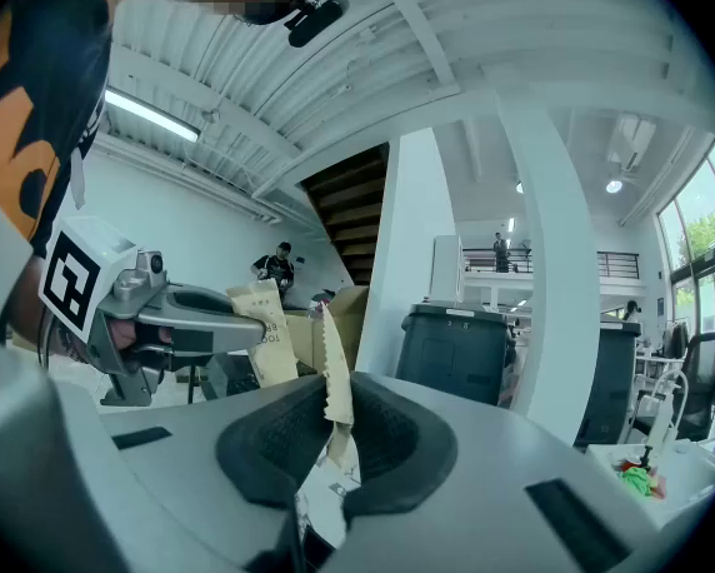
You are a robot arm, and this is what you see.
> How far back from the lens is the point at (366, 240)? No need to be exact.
2.7 m
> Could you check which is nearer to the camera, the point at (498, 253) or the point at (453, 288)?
The point at (453, 288)
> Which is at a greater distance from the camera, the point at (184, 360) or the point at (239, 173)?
The point at (239, 173)
